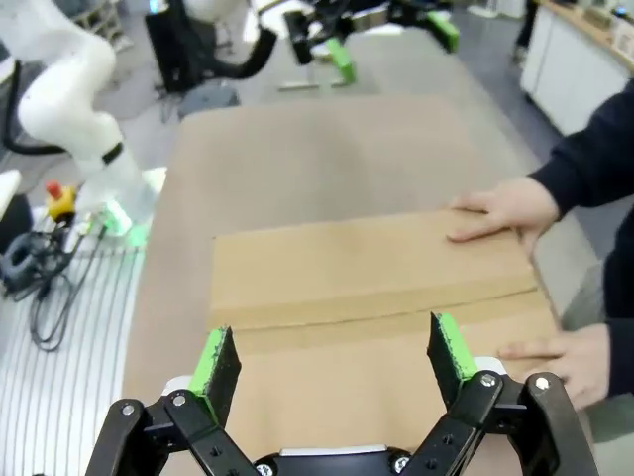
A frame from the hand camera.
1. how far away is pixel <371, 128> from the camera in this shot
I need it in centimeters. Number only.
67.9
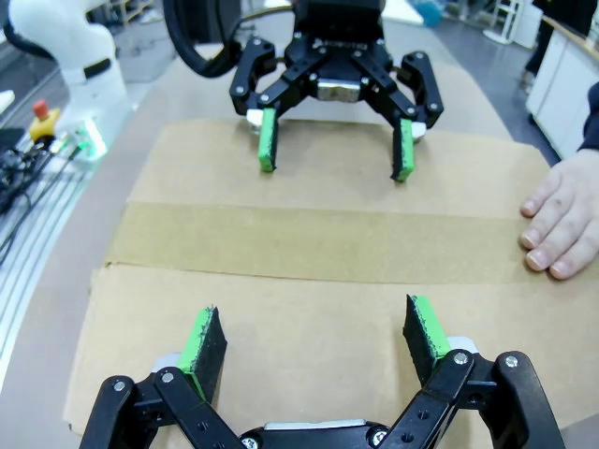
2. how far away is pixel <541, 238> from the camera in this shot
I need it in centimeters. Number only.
19.2
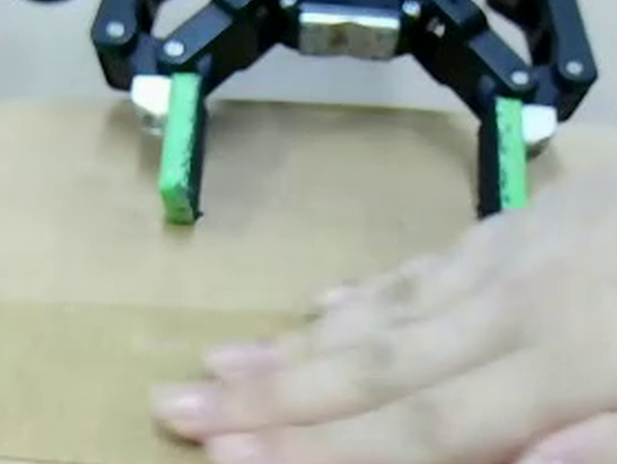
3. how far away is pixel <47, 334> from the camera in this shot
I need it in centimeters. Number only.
19.6
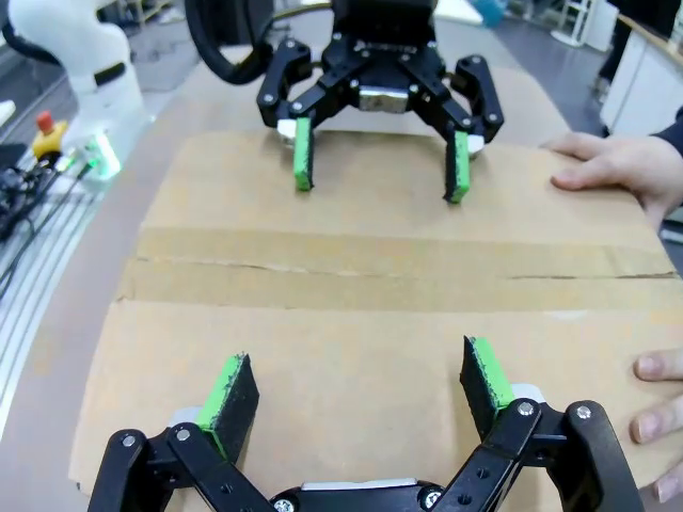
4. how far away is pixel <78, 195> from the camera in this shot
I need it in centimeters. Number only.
54.4
